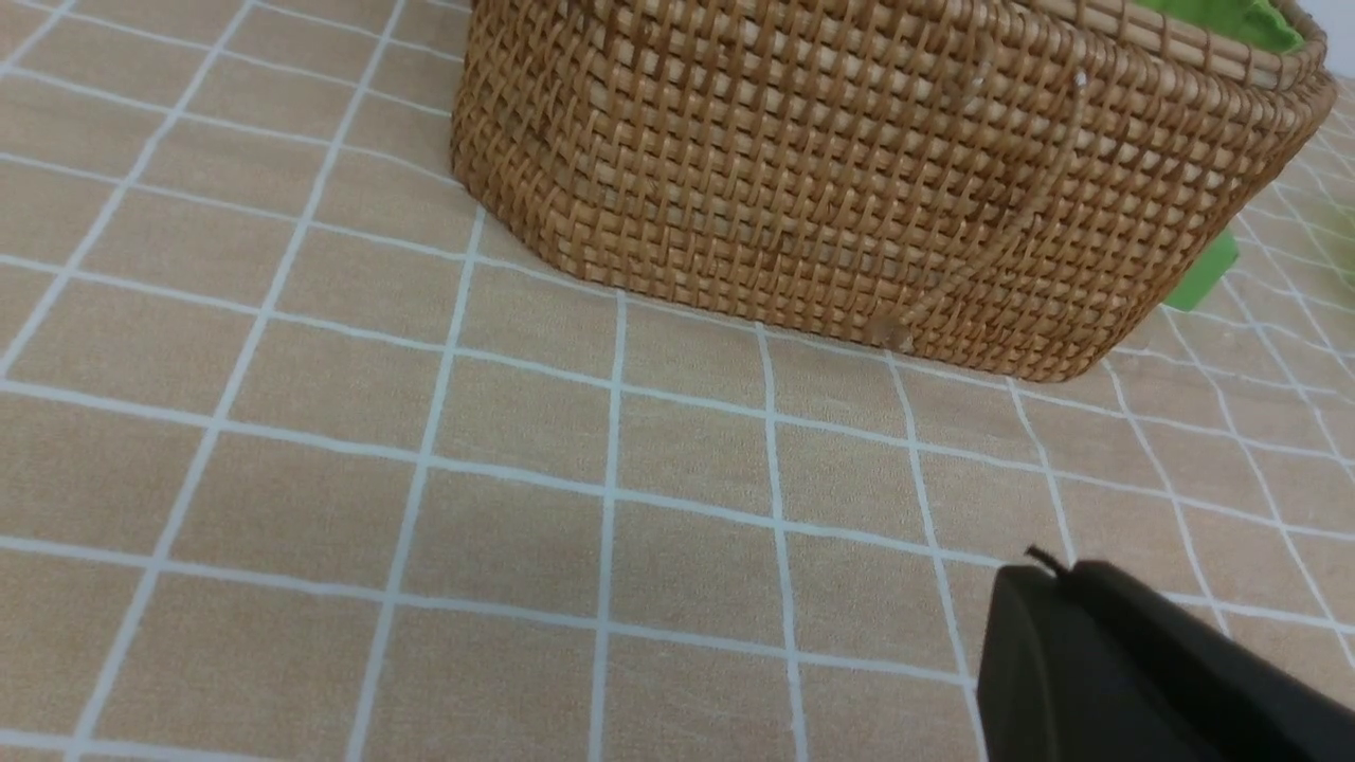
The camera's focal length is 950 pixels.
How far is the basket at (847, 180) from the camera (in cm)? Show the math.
True span ≈ 24.4 cm
Opposite edges: (467, 191), (1261, 191)
Span in the image = 1261 - 467 = 794 px
Distance from the camera = focal length · true span / span in the image = 950 · 24.4 / 794 = 29.2 cm
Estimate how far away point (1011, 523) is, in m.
0.291
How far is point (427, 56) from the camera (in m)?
0.364
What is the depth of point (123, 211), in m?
0.261
